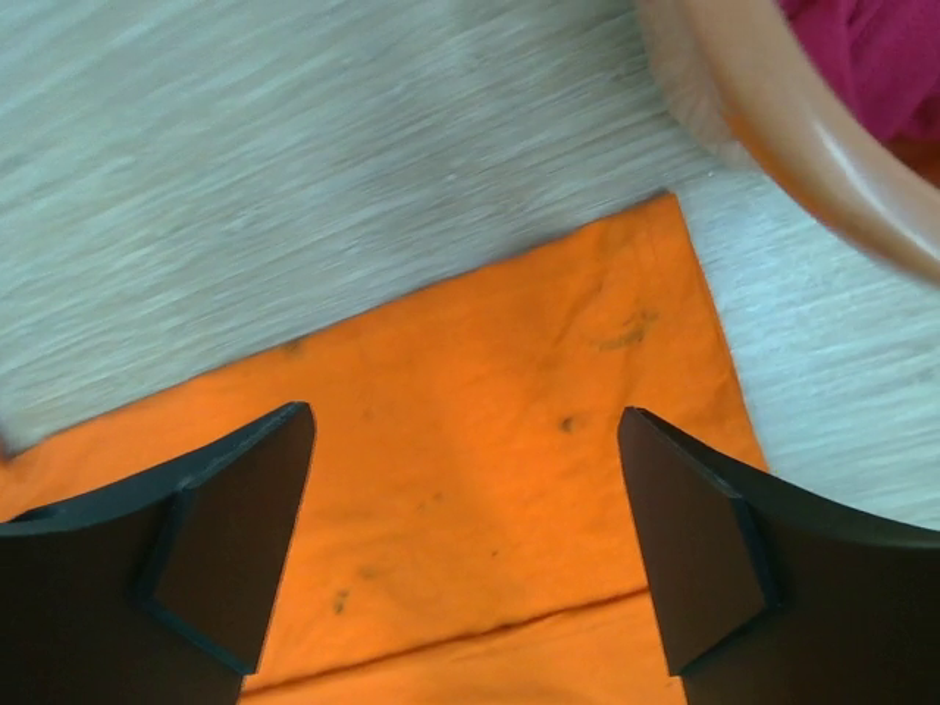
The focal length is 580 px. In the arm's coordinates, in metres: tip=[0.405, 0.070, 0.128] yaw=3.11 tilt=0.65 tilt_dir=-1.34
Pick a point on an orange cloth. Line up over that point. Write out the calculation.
Orange cloth: at (464, 513)
Going straight down, the gripper lands at: (513, 331)
Gap right in the image ~ -0.022 m
Gap up in the image ~ -0.095 m
Image right, in the arm's axes = (cos(yaw), sin(yaw)) = (cos(3.11), sin(3.11)) = (-1.000, 0.032)
Image up, in the arm's axes = (-sin(yaw), cos(yaw)) = (-0.032, -1.000)
Move = gap right * image right + gap up * image up = -0.022 * (-1.000, 0.032) + (-0.095) * (-0.032, -1.000) = (0.025, 0.094) m
Target = tip + move = (0.405, 0.070) + (0.025, 0.094) = (0.430, 0.164) m
Distance to move = sqrt(0.025**2 + 0.094**2) = 0.097 m
Already lined up (within 0.02 m)? 0.097 >= 0.02, so no
